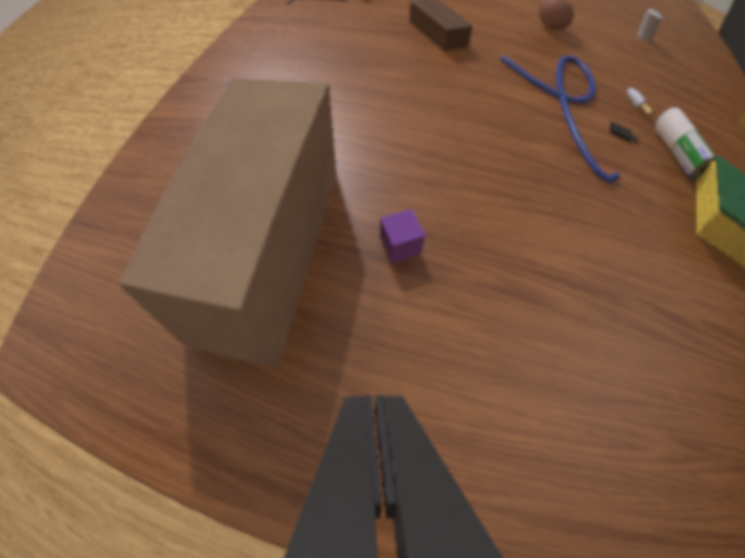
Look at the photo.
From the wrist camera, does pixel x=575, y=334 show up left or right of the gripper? Right.
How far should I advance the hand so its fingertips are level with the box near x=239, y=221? 74 millimetres.
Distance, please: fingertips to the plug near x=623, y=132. 343 millimetres.
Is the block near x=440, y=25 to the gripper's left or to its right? Right.
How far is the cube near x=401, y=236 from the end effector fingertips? 134 millimetres.
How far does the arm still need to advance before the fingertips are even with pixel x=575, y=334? 96 millimetres.
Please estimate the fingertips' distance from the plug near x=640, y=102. 402 millimetres.
